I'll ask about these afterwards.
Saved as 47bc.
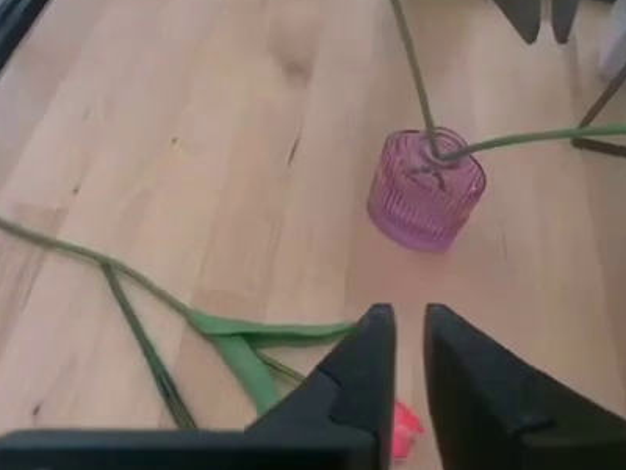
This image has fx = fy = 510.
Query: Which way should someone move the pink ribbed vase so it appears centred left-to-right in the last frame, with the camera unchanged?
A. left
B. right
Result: A.
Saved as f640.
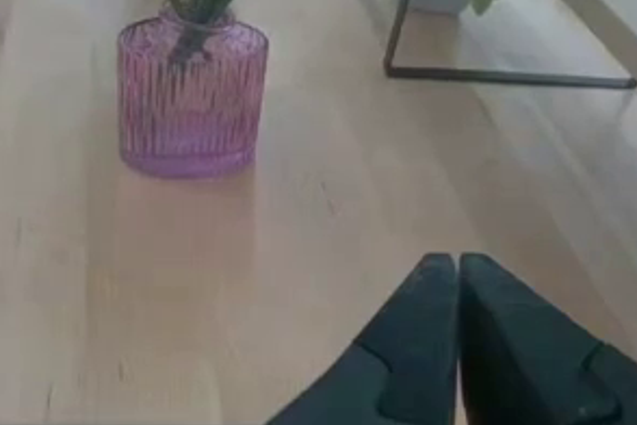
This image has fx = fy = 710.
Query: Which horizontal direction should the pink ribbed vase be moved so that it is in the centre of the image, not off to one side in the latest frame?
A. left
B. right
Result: B.
